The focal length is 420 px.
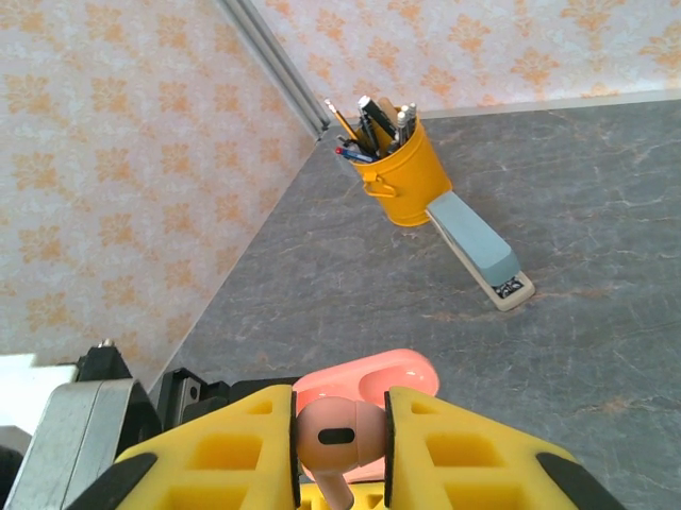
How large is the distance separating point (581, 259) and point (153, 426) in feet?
1.271

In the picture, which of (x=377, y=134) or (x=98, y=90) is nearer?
(x=377, y=134)

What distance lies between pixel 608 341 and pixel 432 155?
0.261 metres

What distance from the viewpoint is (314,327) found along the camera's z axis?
514mm

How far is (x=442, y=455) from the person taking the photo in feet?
0.231

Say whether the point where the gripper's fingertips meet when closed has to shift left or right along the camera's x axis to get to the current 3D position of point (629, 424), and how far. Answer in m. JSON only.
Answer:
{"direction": "right", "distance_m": 0.208}

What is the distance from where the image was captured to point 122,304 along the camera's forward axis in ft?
2.090

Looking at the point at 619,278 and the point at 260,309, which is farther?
the point at 260,309

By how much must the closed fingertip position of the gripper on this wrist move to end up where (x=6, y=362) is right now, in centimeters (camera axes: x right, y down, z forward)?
(-11.2, 0.2, 4.2)

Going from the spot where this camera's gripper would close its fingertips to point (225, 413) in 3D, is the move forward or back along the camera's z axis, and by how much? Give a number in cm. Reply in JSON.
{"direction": "back", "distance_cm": 1.7}

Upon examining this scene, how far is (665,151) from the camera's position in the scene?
1.353 feet

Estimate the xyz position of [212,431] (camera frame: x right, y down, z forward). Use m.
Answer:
(-0.023, 0.031, 0.070)

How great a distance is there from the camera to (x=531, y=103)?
1.851 ft

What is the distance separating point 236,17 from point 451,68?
0.370 meters

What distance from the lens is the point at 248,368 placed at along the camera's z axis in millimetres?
531

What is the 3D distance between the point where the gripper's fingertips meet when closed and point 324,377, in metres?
0.065

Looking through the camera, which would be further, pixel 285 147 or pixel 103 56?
pixel 285 147

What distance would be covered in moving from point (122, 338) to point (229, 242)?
0.764 ft

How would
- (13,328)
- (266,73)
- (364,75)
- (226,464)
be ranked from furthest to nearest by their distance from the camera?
(266,73) > (364,75) > (13,328) > (226,464)

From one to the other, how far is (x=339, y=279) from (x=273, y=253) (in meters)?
0.152

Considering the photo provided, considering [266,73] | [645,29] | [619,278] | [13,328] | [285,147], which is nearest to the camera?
[619,278]

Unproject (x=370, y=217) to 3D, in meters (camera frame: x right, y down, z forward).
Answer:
(0.036, -0.048, 0.581)

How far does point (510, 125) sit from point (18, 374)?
0.563 metres

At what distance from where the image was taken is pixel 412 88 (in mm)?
668

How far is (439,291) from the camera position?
0.451m

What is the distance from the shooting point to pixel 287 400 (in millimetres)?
82

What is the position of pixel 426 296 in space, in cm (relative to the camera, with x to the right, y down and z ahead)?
(8.9, 5.0, 45.7)
